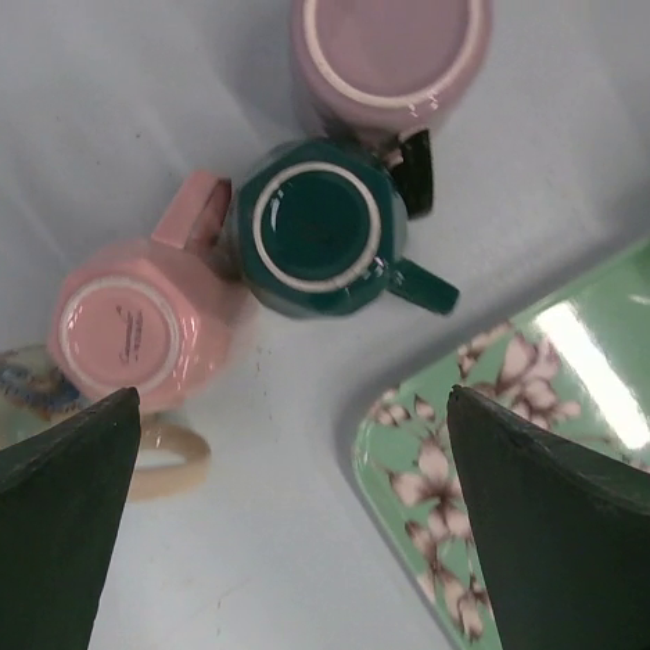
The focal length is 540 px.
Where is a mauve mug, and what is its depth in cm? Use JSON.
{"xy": [392, 57], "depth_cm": 21.6}
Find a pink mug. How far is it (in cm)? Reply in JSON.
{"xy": [129, 333], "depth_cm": 20.9}
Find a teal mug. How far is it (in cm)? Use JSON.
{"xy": [309, 229], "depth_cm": 20.0}
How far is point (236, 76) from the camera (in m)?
0.298
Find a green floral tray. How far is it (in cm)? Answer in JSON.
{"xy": [549, 392], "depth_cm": 31.3}
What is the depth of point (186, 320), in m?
0.213
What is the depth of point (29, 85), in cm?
30.4
